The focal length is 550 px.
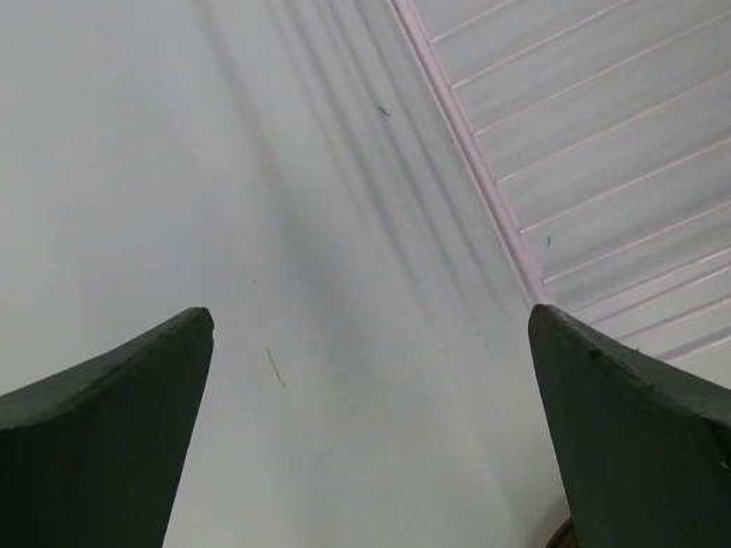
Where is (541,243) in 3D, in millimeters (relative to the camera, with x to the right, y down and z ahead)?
(98, -17, 299)

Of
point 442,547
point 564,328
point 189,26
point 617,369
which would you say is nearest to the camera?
point 617,369

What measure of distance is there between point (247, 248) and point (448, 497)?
18.7 centimetres

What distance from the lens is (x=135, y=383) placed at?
0.345 feet

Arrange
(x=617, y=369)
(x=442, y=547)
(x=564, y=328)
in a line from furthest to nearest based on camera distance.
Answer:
(x=442, y=547) > (x=564, y=328) > (x=617, y=369)

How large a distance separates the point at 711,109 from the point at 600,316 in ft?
0.414

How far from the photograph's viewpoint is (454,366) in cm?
30.8

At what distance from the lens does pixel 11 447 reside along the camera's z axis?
0.233ft

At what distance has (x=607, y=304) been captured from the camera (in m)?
0.291

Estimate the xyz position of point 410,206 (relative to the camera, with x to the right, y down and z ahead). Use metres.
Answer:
(0.026, -0.040, 0.314)

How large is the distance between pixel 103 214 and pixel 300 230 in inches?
5.39

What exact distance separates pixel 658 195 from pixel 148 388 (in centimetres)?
27.6

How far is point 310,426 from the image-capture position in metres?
0.325

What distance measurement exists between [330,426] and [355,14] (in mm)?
247

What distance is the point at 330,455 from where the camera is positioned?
0.323 m

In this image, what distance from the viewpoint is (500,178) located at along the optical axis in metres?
0.303

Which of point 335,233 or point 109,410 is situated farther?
point 335,233

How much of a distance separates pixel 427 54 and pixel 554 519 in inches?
10.70

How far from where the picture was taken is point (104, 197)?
0.356 meters

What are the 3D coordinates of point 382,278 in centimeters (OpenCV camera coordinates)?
(1.0, 0.2, 31.7)

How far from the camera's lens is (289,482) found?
12.91 inches

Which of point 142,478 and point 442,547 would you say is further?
point 442,547

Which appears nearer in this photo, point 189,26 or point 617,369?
point 617,369
